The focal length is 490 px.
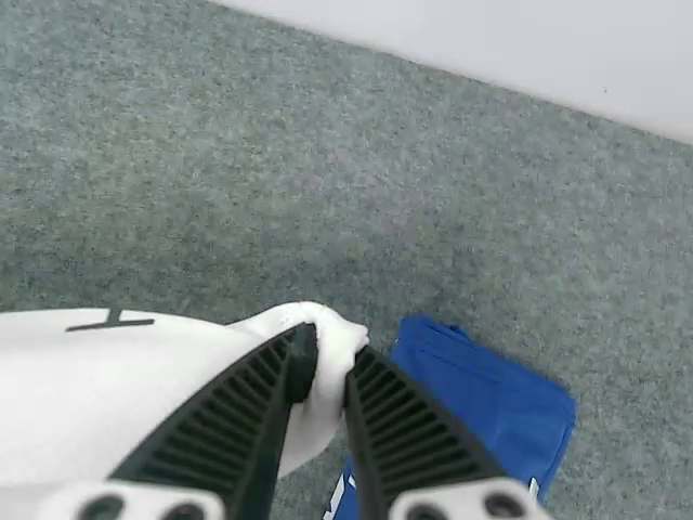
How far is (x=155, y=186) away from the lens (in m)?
0.352

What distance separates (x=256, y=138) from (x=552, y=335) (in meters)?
0.285

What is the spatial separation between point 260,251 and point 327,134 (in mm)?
114

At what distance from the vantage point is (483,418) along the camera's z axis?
0.338 m

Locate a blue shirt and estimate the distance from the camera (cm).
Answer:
(487, 400), 34.2 cm

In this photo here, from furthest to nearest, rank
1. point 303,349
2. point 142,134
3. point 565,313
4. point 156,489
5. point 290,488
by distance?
point 565,313, point 142,134, point 290,488, point 303,349, point 156,489

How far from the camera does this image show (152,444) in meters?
0.085

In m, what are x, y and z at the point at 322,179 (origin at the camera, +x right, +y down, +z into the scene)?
(-0.028, -0.064, 0.386)

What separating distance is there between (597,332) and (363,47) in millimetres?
315

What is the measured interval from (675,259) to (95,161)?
1.618 ft

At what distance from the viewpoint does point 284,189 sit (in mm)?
376

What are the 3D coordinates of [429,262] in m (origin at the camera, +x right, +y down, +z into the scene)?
(0.057, 0.002, 0.389)

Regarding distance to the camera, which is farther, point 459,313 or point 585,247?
point 585,247

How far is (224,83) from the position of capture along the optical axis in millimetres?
388

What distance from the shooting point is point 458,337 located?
34.5 centimetres

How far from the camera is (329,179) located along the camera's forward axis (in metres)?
0.387

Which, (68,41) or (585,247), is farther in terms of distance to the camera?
(585,247)

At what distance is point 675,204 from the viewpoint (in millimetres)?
470
